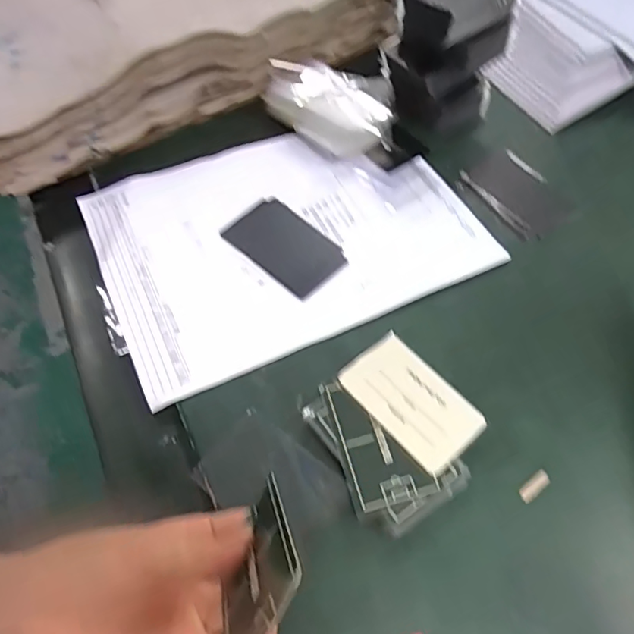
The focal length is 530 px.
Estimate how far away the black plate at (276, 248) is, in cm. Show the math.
Endpoints: (245, 213), (328, 279)
Physical size: about 8.6 cm
Size in pixels = sqrt((328 - 245)^2 + (279 - 213)^2) = 106 px
Distance = focal length * physical size / size in pixels = 530 * 8.6 / 106 = 43.0 cm
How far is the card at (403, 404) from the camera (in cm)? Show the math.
Endpoints: (363, 352), (463, 452)
Physical size: about 9.1 cm
Size in pixels = sqrt((463 - 363)^2 + (452 - 352)^2) = 141 px
Distance = focal length * physical size / size in pixels = 530 * 9.1 / 141 = 34.2 cm
